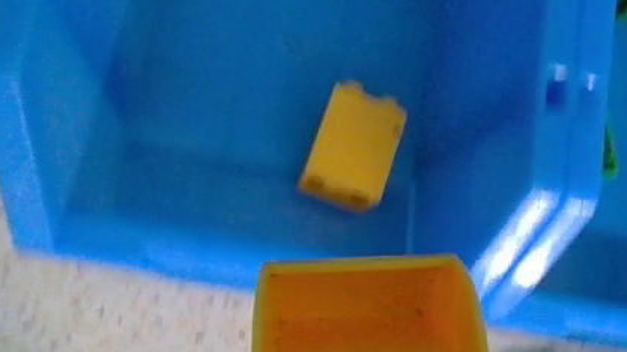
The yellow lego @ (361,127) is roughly 3 centimeters across.
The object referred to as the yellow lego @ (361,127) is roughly 5 centimeters long.
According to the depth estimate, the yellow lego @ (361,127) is 24 centimeters from the camera.
